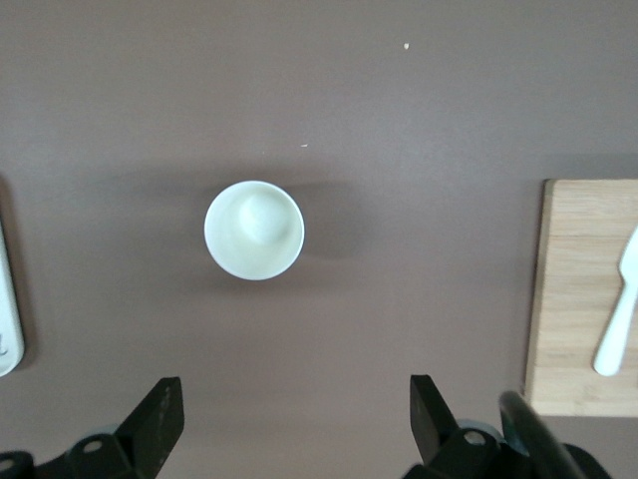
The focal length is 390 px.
1. how far is the surface at <583, 91> from the white spoon seen at <618, 324> in real life
~222 millimetres
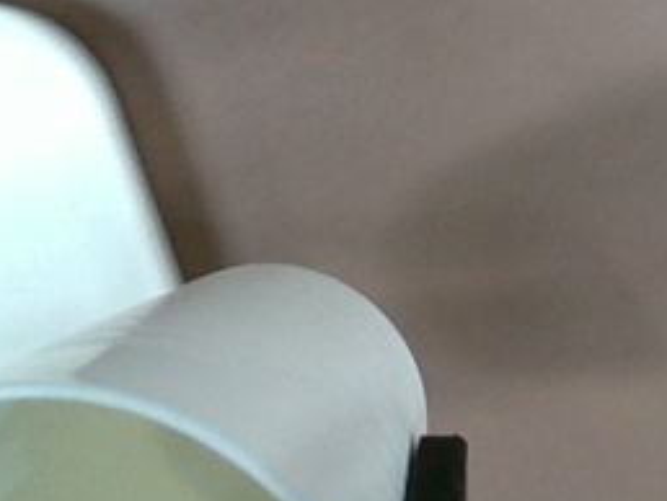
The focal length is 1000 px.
2. how far is the surface at <40, 471> from the surface at <236, 112> in real life
~103 millimetres
